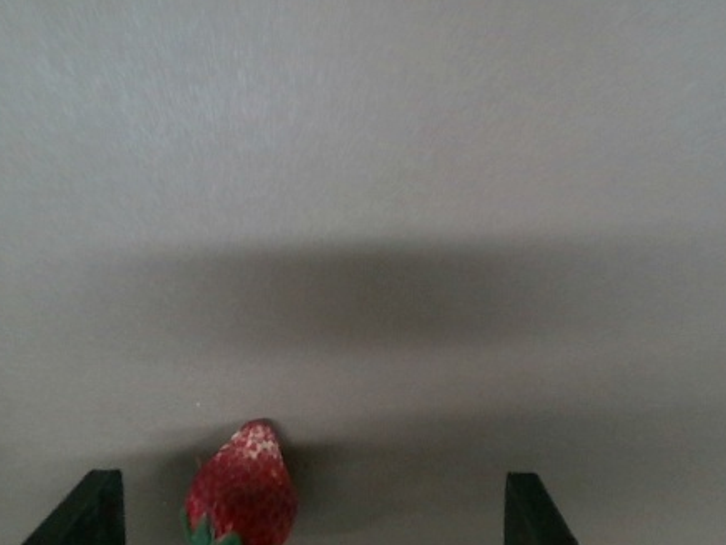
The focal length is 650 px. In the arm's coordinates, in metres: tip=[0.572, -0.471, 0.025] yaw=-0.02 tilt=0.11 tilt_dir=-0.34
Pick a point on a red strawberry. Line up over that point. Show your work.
Red strawberry: at (238, 510)
Spot straight below the gripper: (312, 441)
Gap right in the picture: about -0.020 m
Gap up in the picture: about -0.008 m
Picture right, in the arm's axes = (cos(yaw), sin(yaw)) = (cos(-0.02), sin(-0.02)) = (1.000, -0.020)
Picture up, in the arm's axes = (-sin(yaw), cos(yaw)) = (0.020, 1.000)
Move = gap right * picture right + gap up * picture up = -0.020 * (1.000, -0.020) + (-0.008) * (0.020, 1.000) = (-0.020, -0.008) m
Target = tip + move = (0.572, -0.471) + (-0.020, -0.008) = (0.552, -0.479) m
Distance to move = sqrt((-0.020)^2 + (-0.008)^2) = 0.022 m
Lined up before the move (within 0.02 m)? 0.022 >= 0.02, so no
